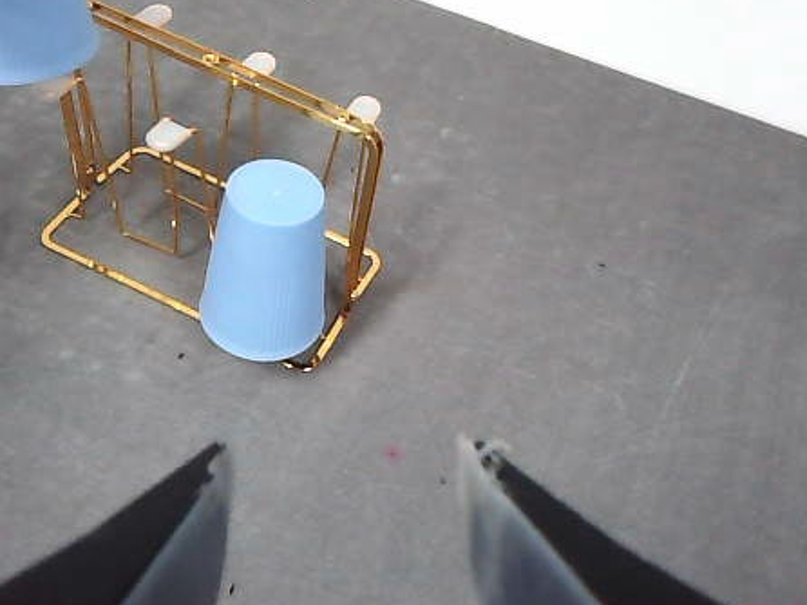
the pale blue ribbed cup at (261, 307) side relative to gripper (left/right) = left
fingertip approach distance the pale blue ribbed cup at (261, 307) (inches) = 13.2
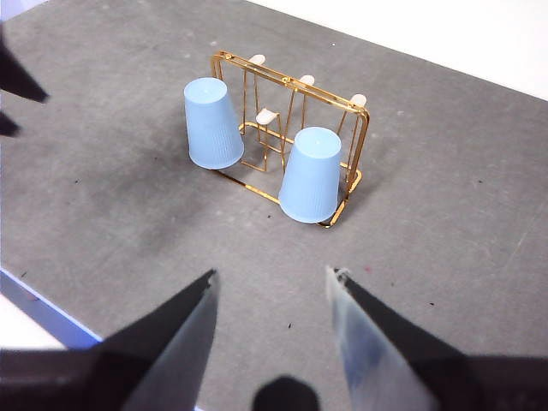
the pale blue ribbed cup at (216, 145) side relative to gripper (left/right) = left
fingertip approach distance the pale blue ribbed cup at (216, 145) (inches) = 15.9
